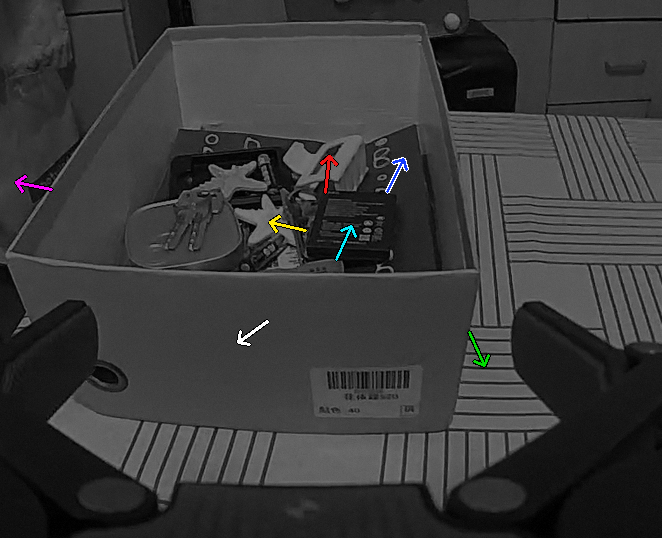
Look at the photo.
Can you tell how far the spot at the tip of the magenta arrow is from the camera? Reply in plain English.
Looks like 109.7 cm.
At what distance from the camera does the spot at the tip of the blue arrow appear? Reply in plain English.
Approximately 47.2 cm.
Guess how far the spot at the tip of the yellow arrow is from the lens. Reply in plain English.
That's 41.1 cm.
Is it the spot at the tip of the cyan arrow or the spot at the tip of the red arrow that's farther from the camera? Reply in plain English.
The spot at the tip of the red arrow is further away.
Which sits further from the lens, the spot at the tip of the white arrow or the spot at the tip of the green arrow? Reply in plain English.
The spot at the tip of the green arrow sits farther back.
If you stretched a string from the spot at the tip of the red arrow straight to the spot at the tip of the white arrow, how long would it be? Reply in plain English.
roughly 22.2 cm
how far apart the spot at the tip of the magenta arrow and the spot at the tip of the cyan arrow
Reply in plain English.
Somewhere around 92.6 cm.
